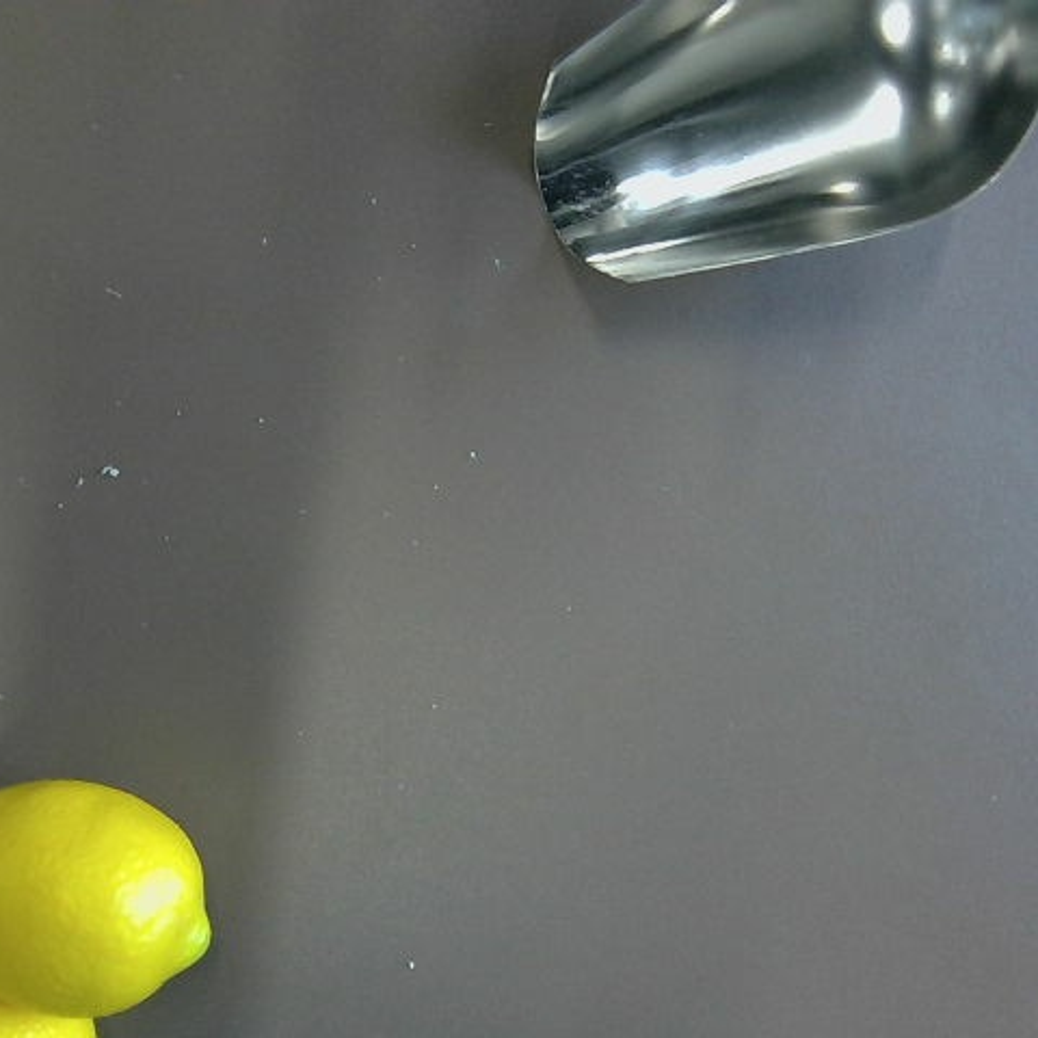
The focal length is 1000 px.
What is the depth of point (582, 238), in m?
0.317
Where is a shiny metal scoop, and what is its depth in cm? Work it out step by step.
Pixel: (788, 130)
Endpoints: (535, 141), (1021, 141)
Size in pixels = 1021 - 535 = 486 px
Physical size ≈ 14.0 cm
Distance from the camera = focal length × physical size / size in pixels = 1000 × 14.0 / 486 = 28.8 cm
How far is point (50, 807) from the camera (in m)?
0.301
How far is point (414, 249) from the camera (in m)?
0.324
